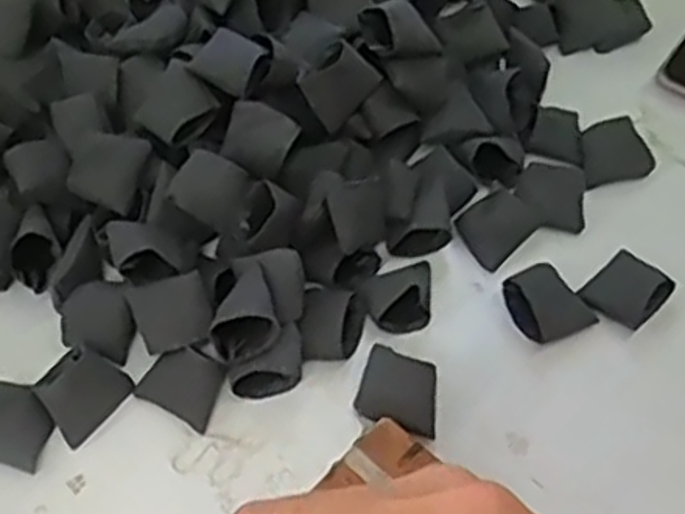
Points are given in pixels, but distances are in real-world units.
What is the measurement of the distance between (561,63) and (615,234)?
13.9cm

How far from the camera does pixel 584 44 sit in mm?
607

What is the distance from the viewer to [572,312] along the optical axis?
48.7cm

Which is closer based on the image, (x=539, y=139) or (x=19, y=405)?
(x=19, y=405)

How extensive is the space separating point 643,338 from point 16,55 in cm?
38.5

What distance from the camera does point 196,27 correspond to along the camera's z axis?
20.74 inches

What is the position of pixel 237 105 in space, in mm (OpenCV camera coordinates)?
(-57, -82, 504)

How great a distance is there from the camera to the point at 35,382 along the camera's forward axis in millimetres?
461

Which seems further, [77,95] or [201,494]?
[77,95]

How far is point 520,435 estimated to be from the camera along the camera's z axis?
0.454 metres

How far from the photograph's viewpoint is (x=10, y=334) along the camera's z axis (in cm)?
48.0

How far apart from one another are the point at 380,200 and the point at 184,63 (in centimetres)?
12.8

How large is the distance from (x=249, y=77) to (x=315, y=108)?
0.040 metres

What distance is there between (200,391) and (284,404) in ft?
0.137

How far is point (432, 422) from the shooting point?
1.463 ft

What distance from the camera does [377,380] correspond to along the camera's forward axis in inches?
17.96

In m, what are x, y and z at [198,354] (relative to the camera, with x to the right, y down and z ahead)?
(-0.070, 0.047, 0.454)

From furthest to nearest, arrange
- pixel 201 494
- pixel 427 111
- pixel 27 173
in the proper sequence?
pixel 427 111 → pixel 27 173 → pixel 201 494

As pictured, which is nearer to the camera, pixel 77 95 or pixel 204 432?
pixel 204 432

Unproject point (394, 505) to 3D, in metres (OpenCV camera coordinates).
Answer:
(0.009, 0.045, 0.171)

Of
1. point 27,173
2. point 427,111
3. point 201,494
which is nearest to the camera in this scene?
point 201,494

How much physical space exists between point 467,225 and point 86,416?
0.731 feet

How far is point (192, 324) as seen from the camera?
456 mm
